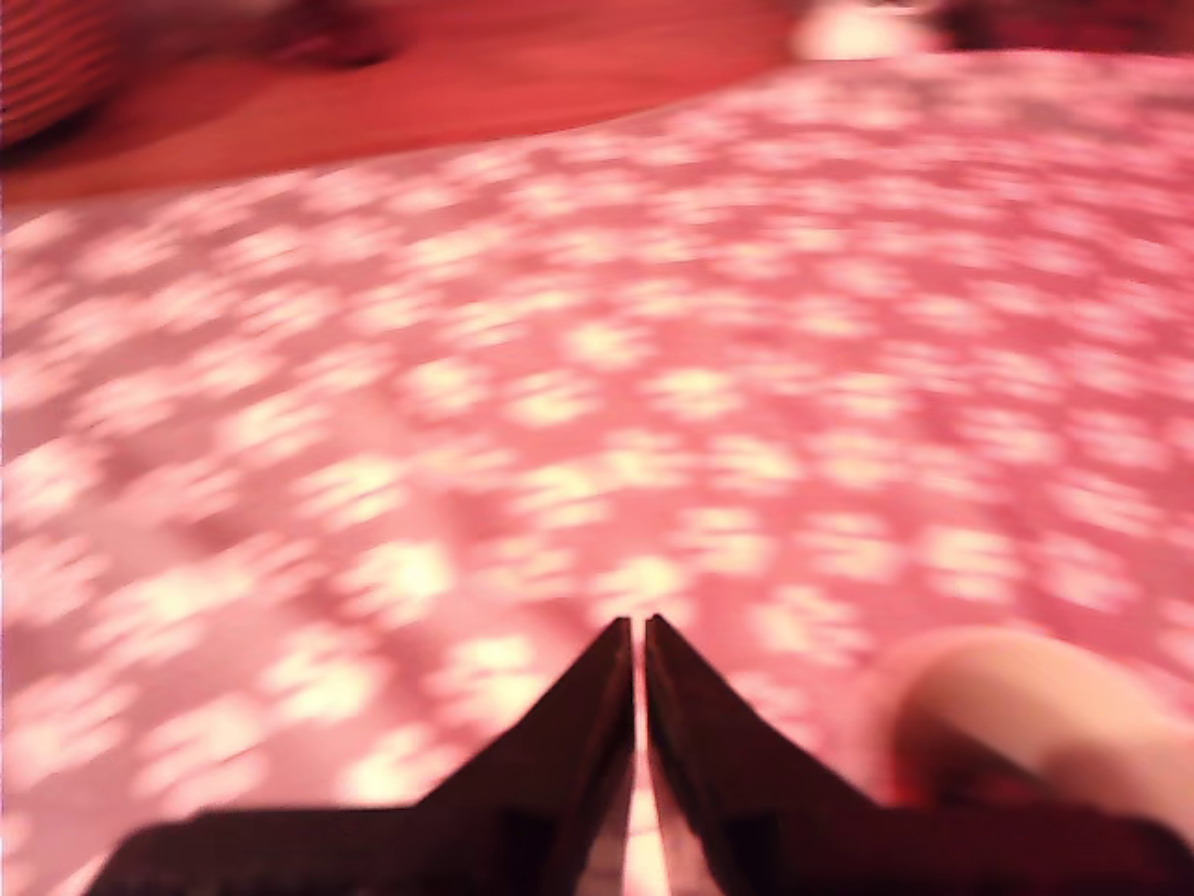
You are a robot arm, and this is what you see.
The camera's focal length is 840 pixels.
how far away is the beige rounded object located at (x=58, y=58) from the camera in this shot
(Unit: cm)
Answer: about 39.9 cm
